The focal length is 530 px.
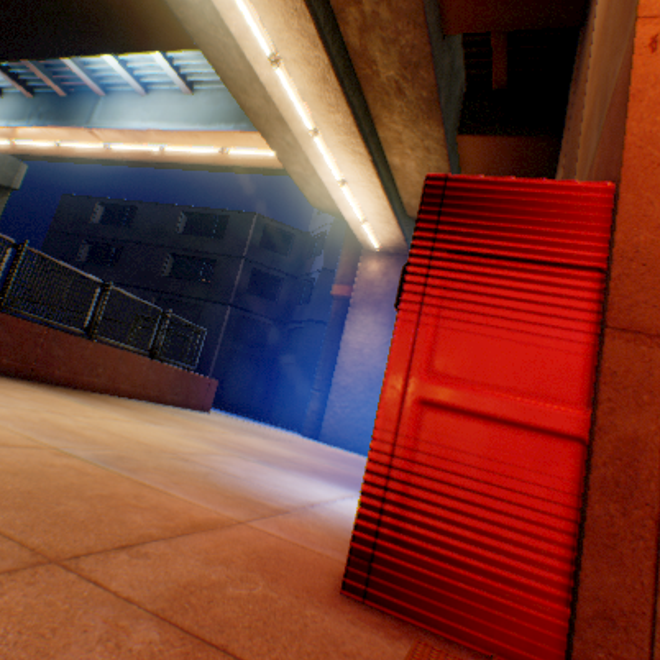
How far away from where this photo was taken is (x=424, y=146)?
11.4 m

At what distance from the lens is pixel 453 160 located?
41.3 feet

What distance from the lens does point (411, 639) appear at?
85.4 inches

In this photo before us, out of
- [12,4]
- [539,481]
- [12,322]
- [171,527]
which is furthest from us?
[12,4]

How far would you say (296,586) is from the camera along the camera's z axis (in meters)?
2.33

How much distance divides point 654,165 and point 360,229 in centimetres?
1341

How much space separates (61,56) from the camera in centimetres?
1196

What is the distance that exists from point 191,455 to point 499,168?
11159 millimetres

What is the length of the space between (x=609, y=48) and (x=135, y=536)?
13.1 feet

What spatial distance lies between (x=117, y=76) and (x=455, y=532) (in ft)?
56.8

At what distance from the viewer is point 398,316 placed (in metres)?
2.64

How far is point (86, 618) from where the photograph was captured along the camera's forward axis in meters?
1.49

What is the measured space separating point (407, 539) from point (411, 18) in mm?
7883

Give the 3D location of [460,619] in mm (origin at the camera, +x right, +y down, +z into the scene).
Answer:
(489, 1116, 2320)

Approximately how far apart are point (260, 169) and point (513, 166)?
1003 cm

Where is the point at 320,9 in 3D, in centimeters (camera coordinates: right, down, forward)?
(-14, -492, 750)

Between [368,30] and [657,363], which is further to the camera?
[368,30]

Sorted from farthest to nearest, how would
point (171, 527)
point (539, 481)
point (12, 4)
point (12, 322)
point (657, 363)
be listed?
point (12, 4) > point (12, 322) > point (171, 527) > point (539, 481) > point (657, 363)

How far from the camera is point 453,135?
473 inches

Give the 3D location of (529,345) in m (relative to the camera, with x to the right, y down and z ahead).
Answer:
(0.86, 0.05, 2.46)

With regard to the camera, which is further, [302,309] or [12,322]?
[302,309]

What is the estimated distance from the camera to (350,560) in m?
2.47
